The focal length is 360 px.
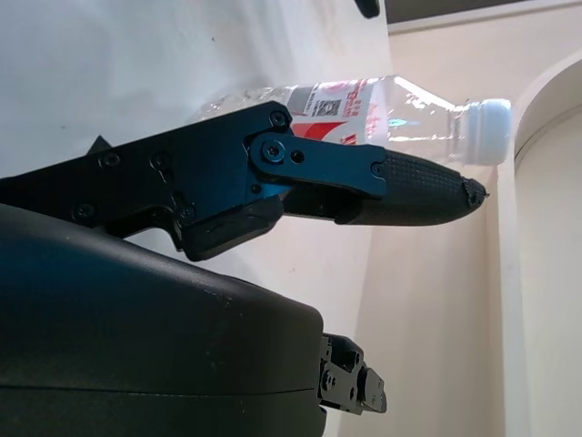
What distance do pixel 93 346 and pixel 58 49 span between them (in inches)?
5.37

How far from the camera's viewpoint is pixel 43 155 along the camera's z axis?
5.28 inches

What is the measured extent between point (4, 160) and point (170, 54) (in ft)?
0.34

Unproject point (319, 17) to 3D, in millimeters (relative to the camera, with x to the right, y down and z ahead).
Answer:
(24, -226, 397)

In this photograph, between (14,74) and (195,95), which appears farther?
(195,95)

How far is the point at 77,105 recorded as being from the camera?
5.73 inches

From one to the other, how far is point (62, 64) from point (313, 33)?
11.80 inches

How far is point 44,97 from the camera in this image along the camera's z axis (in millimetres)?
133

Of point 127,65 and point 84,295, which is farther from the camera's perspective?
point 127,65

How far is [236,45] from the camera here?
0.822 feet

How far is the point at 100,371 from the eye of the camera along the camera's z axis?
0.168 feet

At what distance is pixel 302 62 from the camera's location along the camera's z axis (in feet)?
1.17

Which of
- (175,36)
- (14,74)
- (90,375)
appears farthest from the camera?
(175,36)

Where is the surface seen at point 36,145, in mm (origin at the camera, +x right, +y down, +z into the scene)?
(-98, -28, 132)

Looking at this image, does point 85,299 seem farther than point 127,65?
No

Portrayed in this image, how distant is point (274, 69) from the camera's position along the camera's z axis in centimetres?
30.3

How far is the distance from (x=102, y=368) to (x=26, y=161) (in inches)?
4.44

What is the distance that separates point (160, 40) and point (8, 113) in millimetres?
89

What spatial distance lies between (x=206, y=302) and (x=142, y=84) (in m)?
0.15

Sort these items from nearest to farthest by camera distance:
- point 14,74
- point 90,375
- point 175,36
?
point 90,375 < point 14,74 < point 175,36

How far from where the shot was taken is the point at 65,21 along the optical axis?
13.9cm

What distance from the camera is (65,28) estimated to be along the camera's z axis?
0.14 m

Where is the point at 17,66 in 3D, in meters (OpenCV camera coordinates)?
(-0.099, -0.054, 0.125)
